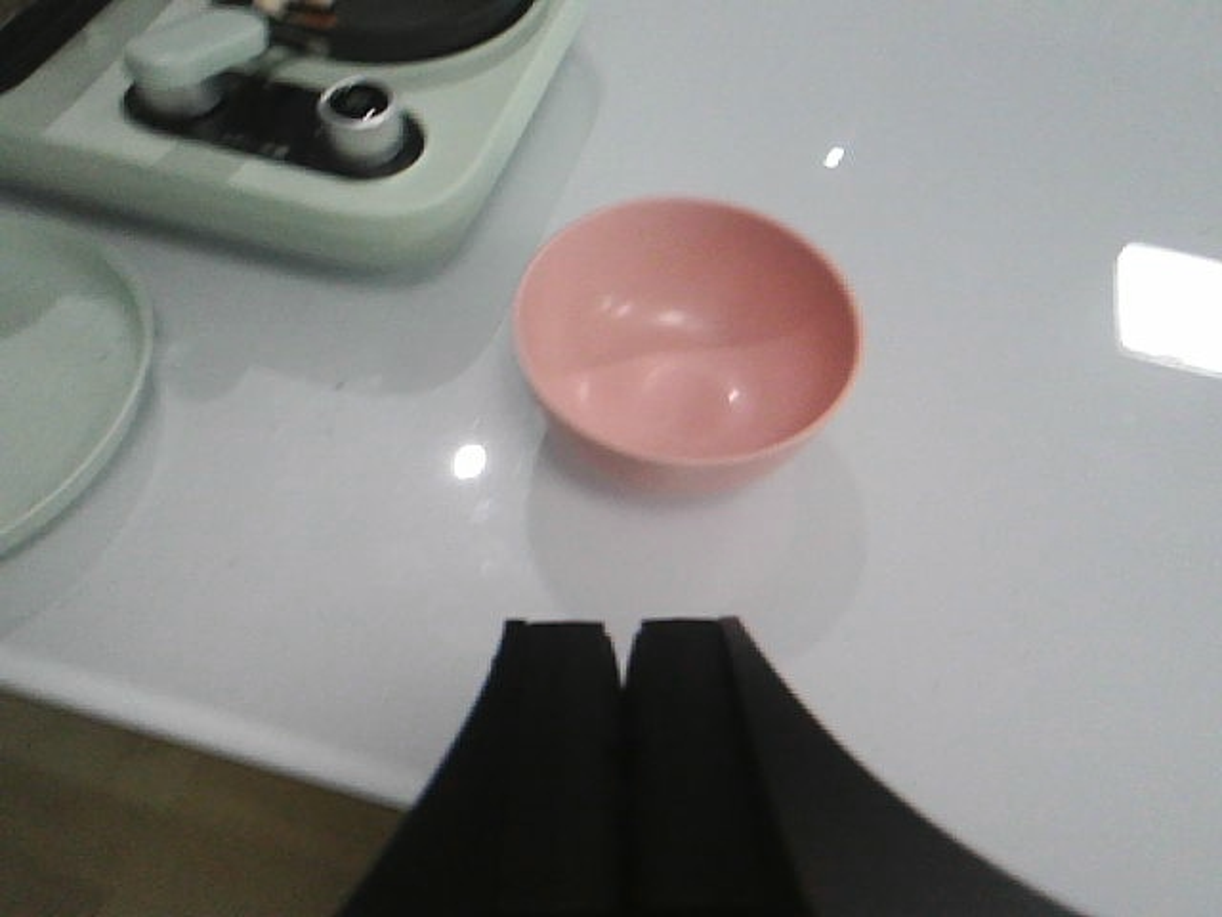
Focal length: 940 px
With the gripper opened to 0.06 m, will the pink bowl located at x=690, y=335 fit between the fingers? Answer: no
Can you tell how far the pink bowl located at x=690, y=335 is from the camera? Answer: 0.404 m
